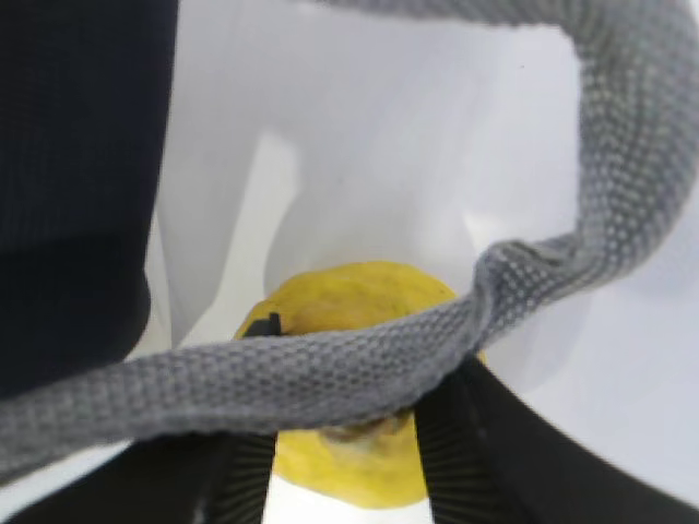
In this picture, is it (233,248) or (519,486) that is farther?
(233,248)

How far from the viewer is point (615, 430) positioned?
18.0 cm

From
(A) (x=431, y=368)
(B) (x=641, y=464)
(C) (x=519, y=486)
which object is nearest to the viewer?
(C) (x=519, y=486)

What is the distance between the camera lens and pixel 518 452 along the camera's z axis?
70 mm

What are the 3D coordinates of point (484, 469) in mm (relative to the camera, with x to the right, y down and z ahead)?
(17, 28, 67)

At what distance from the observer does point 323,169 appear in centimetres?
19.4

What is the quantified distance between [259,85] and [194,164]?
0.037m

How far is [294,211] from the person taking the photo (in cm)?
19.4

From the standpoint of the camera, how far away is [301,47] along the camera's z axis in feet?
0.647

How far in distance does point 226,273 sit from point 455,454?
0.425 ft

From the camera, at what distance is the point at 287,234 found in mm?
193

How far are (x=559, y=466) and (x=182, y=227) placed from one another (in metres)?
0.160

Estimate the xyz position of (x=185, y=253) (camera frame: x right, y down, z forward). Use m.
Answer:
(-0.061, 0.004, 0.196)

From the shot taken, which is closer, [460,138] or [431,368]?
[431,368]

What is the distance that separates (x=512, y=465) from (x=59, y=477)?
182 mm

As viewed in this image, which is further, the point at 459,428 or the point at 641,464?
the point at 641,464

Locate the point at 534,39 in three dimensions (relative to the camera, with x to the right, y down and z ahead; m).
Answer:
(0.064, -0.071, 0.189)

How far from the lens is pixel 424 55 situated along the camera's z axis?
19.3 cm

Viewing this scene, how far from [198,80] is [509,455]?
0.574 feet

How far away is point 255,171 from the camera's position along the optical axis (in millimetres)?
196

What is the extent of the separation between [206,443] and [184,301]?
130 millimetres

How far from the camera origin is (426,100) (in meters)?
0.192

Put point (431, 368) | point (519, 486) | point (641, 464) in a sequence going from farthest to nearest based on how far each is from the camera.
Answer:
1. point (641, 464)
2. point (431, 368)
3. point (519, 486)
